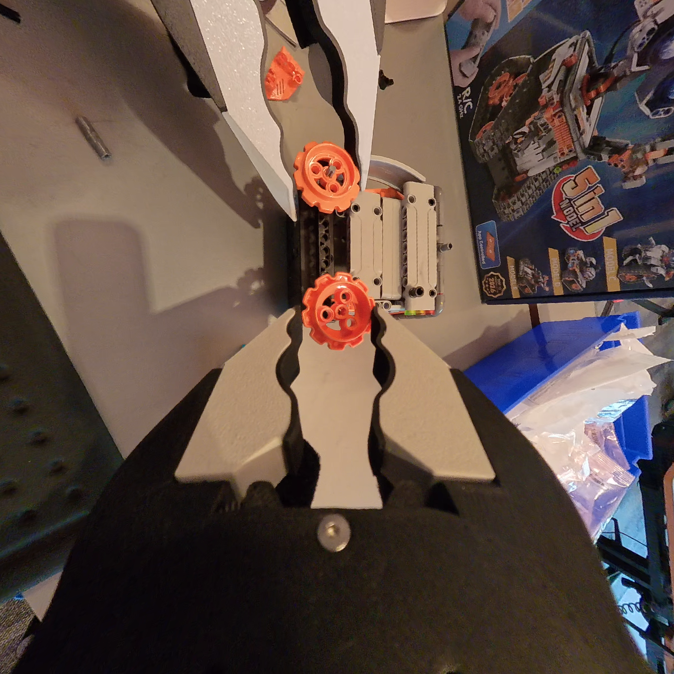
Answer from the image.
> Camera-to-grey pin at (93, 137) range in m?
0.186 m
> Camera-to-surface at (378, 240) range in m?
0.196 m
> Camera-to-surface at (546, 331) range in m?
0.381 m
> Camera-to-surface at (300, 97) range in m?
0.249 m
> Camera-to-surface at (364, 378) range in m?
0.296 m
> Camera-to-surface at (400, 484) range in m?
0.060 m
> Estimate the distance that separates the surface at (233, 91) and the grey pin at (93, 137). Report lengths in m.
0.131 m
